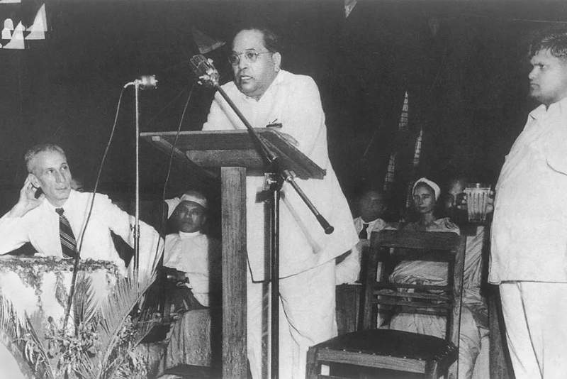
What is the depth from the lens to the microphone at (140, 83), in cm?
305.9
